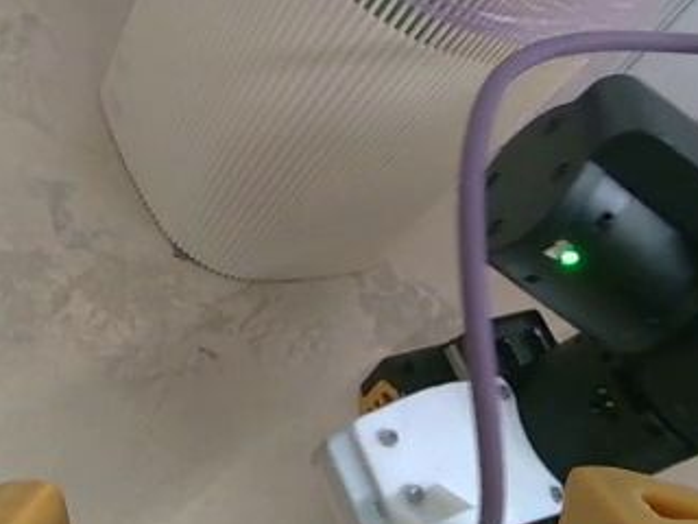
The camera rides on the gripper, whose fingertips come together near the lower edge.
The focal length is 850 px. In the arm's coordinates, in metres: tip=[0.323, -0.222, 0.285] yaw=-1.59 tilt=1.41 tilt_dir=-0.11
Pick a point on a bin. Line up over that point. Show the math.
Bin: pixel (332, 53)
Going straight down, the gripper lands: below the picture
Error right in the picture: about 0.066 m
Error up in the picture: about 0.329 m
Picture right, in the arm's axes = (cos(yaw), sin(yaw)) = (cos(-1.59), sin(-1.59)) = (-0.019, -1.000)
Picture up, in the arm's axes = (-sin(yaw), cos(yaw)) = (1.000, -0.019)
Move = error right * picture right + error up * picture up = 0.066 * (-0.019, -1.000) + 0.329 * (1.000, -0.019) = (0.328, -0.072) m
New position = tip + move = (0.323, -0.222) + (0.328, -0.072) = (0.651, -0.294) m
Length of the move = sqrt(0.328^2 + (-0.072)^2) = 0.336 m
Already lined up (within 0.02 m)? 0.336 >= 0.02, so no
